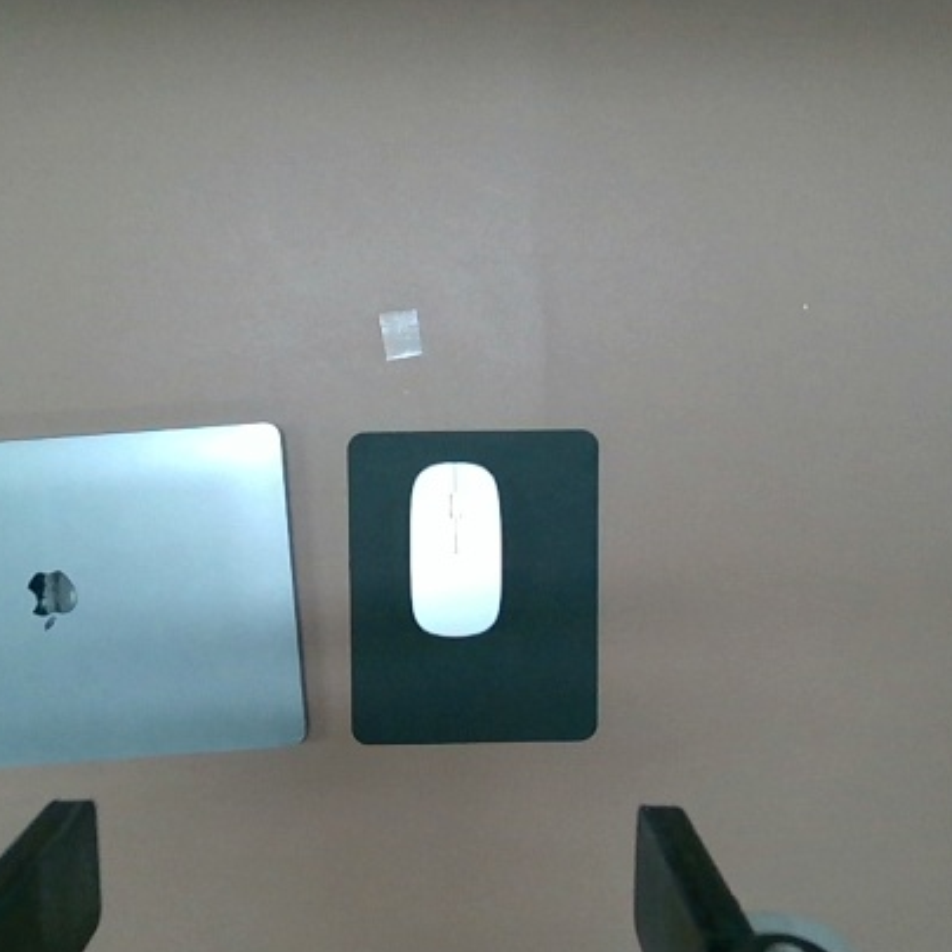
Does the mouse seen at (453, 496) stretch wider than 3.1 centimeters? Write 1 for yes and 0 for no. 1
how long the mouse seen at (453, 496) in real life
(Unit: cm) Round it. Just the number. 12
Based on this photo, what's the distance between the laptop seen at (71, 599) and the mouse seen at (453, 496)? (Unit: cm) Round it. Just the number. 26
